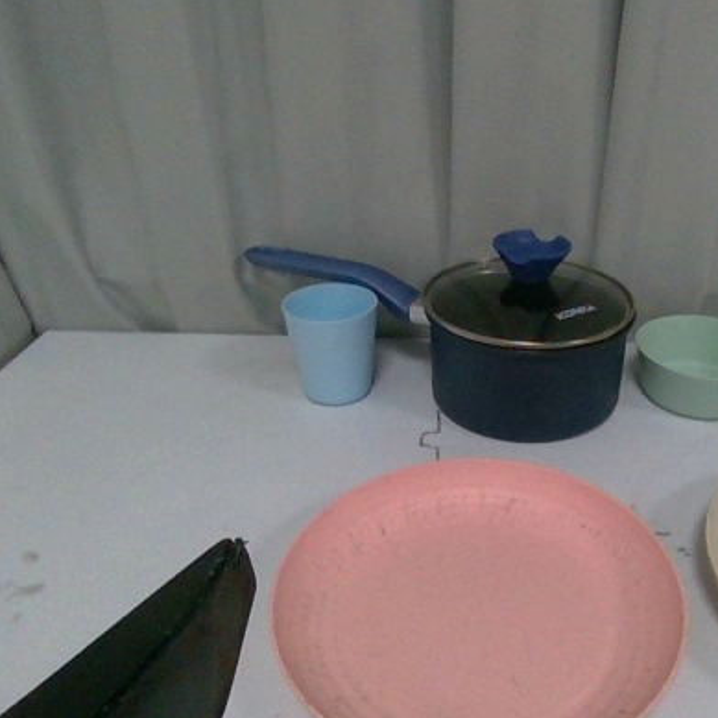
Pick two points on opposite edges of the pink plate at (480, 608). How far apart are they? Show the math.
Physical size ≈ 22.0 cm
Opposite edges: (272, 620), (685, 620)
Size in pixels = 685 - 272 = 413 px
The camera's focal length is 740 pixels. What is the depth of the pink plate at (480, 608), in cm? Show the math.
Depth = focal length · physical size / size in pixels = 740 · 22.0 / 413 = 39.4 cm
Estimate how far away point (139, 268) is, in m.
0.68
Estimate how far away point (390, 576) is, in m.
0.45
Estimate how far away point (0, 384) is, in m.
0.64
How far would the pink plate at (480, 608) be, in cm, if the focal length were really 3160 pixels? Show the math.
Depth = focal length · physical size / size in pixels = 3160 · 22.0 / 413 = 168.3 cm
